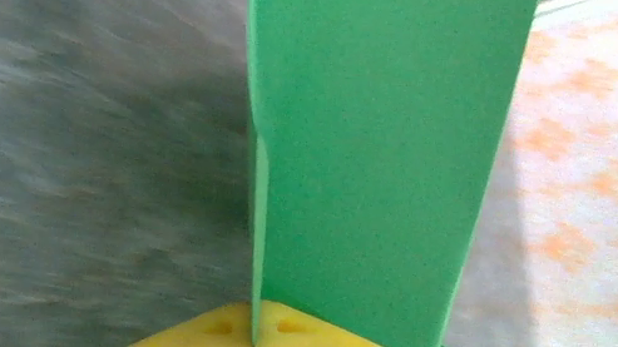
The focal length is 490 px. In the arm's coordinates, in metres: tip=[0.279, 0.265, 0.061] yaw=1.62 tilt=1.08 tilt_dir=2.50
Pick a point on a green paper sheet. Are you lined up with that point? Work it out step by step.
Green paper sheet: pixel (390, 18)
Where the gripper would land if lowered straight down: (109, 317)
Gap right in the picture ≈ 0.016 m
Gap up in the picture ≈ 0.064 m
Picture right, in the arm's axes = (cos(yaw), sin(yaw)) = (cos(1.62), sin(1.62)) = (-0.049, 0.999)
Picture up, in the arm's axes = (-sin(yaw), cos(yaw)) = (-0.999, -0.049)
Move = gap right × picture right + gap up × picture up = 0.016 × (-0.049, 0.999) + 0.064 × (-0.999, -0.049) = (-0.065, 0.013) m
Goal = tip + move = (0.279, 0.265) + (-0.065, 0.013) = (0.214, 0.278) m
Length of the move = √((-0.065)² + 0.013²) = 0.066 m
Lined up (within 0.02 m)? 0.066 ≥ 0.02, so no
